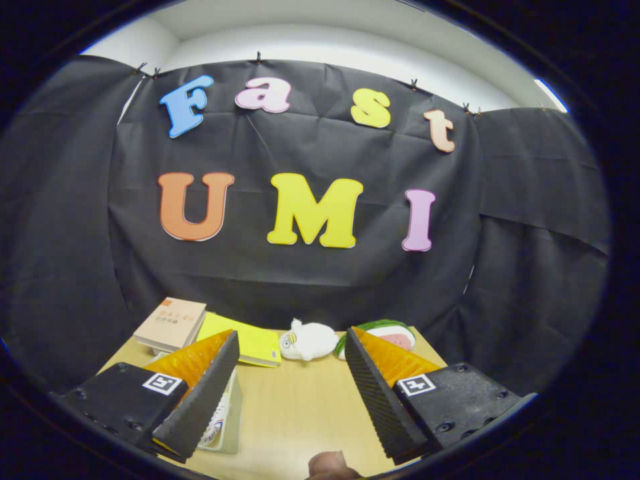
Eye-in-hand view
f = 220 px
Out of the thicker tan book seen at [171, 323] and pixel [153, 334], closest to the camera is pixel [153, 334].
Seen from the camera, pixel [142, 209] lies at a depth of 609 millimetres.
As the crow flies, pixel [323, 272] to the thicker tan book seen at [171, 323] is 556 millimetres.
